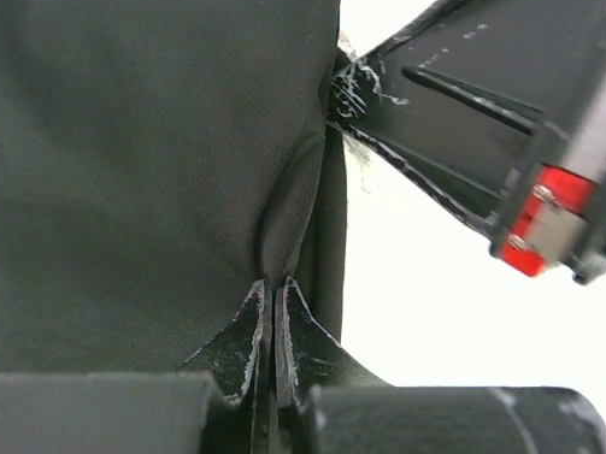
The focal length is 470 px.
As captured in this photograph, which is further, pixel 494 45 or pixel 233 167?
pixel 233 167

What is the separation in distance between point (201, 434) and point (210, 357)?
5.5 cm

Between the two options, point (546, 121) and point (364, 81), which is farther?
point (364, 81)

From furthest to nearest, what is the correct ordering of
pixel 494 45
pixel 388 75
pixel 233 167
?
pixel 233 167
pixel 388 75
pixel 494 45

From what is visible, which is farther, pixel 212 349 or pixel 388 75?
pixel 388 75

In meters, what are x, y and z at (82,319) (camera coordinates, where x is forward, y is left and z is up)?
(0.158, 0.076, -0.032)

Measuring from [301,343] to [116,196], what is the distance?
0.313 feet

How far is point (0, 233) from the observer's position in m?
0.155

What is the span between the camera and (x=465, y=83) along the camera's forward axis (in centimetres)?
11.3

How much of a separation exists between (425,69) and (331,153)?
49mm

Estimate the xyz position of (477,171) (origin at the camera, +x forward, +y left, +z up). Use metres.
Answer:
(0.110, -0.040, 0.013)

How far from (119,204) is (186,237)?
1.01 inches

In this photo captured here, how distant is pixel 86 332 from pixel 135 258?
3.1 cm

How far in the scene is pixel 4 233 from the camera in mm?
155

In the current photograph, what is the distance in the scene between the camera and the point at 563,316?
16.4 cm

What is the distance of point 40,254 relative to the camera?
15.7 centimetres

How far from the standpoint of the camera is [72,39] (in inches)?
6.19

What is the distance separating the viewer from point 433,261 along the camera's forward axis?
167 mm

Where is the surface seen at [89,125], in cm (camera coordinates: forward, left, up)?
(15.7, 7.3, 3.4)

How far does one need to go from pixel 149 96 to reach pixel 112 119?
15 millimetres

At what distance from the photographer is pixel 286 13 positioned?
15.5 cm

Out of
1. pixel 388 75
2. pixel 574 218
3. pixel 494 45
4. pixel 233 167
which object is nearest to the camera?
pixel 574 218

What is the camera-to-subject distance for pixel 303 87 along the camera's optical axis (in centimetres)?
15.2
